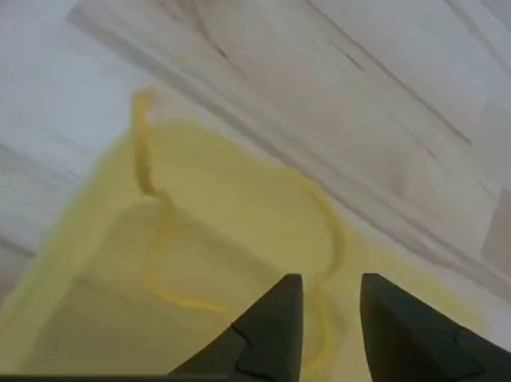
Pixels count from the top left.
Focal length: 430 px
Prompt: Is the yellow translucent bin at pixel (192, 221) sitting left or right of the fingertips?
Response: Left.

